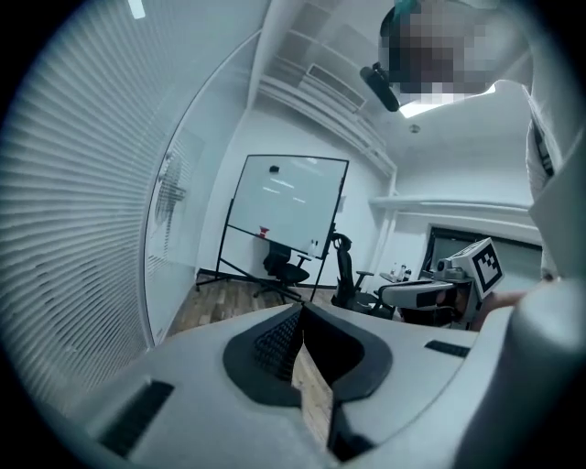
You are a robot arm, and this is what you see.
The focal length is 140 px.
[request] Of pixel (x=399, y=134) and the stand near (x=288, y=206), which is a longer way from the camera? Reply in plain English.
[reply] Pixel (x=399, y=134) is farther.
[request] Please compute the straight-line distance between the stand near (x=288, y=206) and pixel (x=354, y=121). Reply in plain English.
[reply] Estimated: 1.96 m.
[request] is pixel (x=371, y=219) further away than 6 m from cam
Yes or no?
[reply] no
